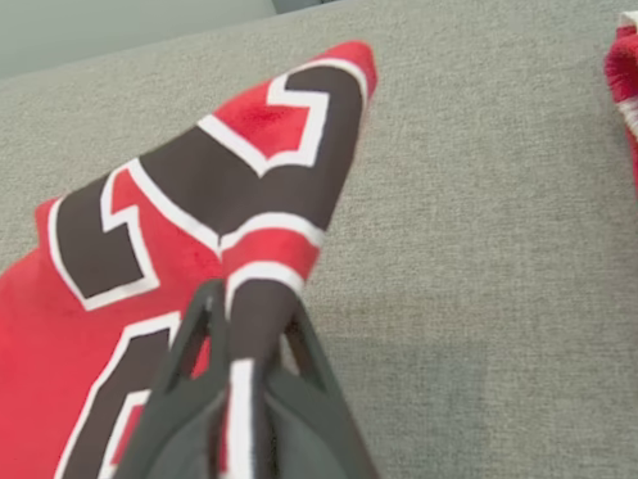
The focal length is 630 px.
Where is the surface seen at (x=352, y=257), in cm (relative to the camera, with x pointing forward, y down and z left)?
(22.5, 0.6, -1.2)

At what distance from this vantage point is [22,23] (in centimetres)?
67.7

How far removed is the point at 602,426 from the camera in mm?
176

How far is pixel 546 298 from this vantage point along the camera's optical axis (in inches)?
7.88

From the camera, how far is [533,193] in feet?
0.735

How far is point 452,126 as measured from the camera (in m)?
0.252

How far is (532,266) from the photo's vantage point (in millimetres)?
208

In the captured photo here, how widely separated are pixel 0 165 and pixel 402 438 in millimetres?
259

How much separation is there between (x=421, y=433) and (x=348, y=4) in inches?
9.47

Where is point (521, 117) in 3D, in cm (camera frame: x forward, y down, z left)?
(24.6, -4.5, -7.4)

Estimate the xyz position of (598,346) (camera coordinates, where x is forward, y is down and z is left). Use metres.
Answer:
(0.188, 0.029, -0.077)

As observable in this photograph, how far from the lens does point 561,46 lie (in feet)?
0.870

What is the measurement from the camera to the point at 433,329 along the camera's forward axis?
0.665 feet

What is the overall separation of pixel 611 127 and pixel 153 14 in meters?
0.551

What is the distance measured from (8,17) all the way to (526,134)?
0.639 meters

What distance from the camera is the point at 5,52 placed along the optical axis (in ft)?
2.326
